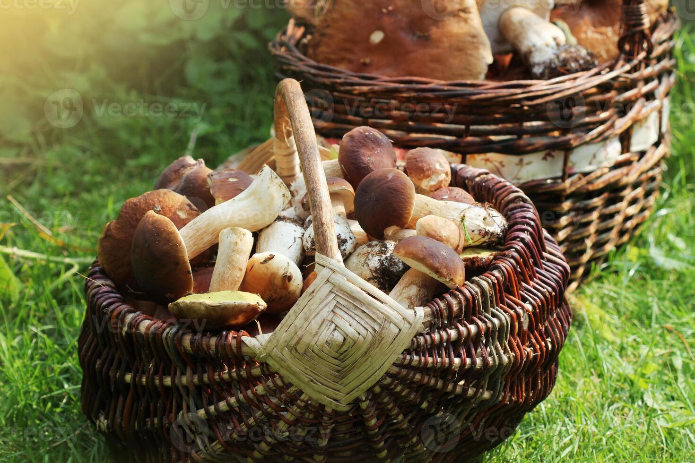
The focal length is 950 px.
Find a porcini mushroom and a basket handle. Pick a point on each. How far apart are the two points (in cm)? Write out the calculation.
Porcini mushroom: pixel (410, 206), depth ~ 75.9 cm
Basket handle: pixel (308, 163), depth ~ 71.1 cm
Gap across the image ~ 8.5 cm
Depth gap = 75.9 - 71.1 = 4.8 cm
Distance = sqrt(gap across the image**2 + depth gap**2) = sqrt(8.5**2 + 4.8**2) = 9.8 cm
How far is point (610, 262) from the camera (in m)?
1.086
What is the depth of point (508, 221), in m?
0.800
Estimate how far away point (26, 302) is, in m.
1.011
